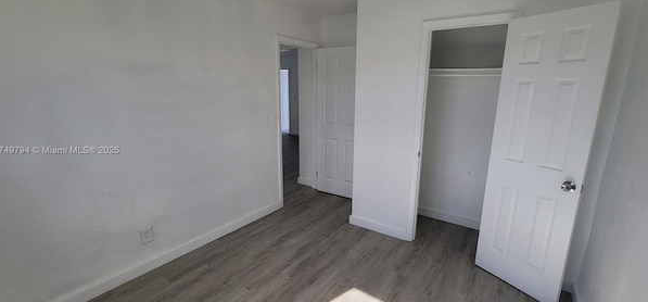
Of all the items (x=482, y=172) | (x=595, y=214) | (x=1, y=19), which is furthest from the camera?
(x=482, y=172)

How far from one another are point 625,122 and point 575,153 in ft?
0.96

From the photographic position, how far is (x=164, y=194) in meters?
2.44

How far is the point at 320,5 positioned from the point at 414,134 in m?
1.75

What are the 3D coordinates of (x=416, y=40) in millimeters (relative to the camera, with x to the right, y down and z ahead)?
(797, -950, 2534)

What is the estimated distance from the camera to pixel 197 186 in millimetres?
2672

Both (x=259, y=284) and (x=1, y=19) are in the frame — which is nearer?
(x=1, y=19)

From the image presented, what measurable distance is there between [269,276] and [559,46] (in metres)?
2.58

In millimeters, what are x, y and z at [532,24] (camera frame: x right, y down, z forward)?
(1372, -833, 1924)

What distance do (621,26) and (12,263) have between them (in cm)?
392

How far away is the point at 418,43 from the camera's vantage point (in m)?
2.53

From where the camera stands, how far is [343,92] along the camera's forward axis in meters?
3.71

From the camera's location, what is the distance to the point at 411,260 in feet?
8.49

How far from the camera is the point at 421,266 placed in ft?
8.18

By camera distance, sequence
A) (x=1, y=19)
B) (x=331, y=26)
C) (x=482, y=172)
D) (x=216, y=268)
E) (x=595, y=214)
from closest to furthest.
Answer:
(x=1, y=19) < (x=595, y=214) < (x=216, y=268) < (x=482, y=172) < (x=331, y=26)

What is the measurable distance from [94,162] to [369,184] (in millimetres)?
2294

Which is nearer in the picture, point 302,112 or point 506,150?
point 506,150

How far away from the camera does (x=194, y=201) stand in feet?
8.77

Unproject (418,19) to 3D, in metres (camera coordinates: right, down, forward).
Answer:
(0.81, -1.12, 2.50)

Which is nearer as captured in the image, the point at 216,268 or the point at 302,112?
the point at 216,268

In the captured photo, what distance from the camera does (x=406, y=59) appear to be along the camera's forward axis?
260cm

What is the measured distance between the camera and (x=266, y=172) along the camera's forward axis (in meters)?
3.36

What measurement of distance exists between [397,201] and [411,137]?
0.66 meters
